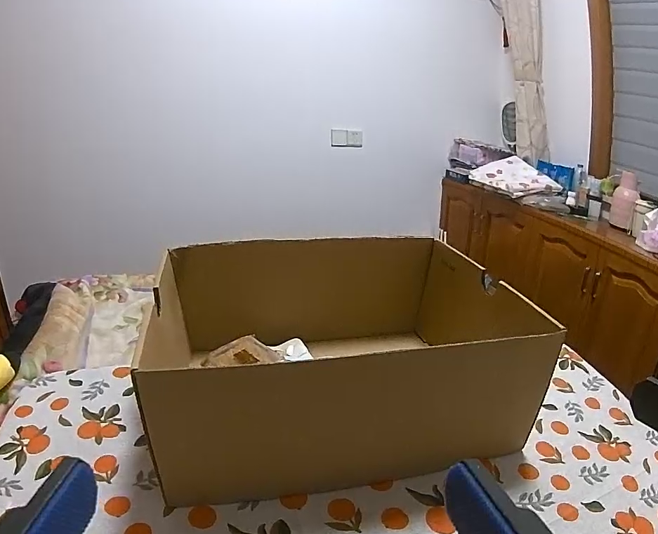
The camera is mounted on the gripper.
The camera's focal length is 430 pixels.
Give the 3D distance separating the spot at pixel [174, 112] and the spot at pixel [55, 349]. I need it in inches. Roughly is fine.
56 in.
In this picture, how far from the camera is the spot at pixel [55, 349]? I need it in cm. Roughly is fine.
77 cm.
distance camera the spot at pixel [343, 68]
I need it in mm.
2018 mm.
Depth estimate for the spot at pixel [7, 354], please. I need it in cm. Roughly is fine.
64 cm.
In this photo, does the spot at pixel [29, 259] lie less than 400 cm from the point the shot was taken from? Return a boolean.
True
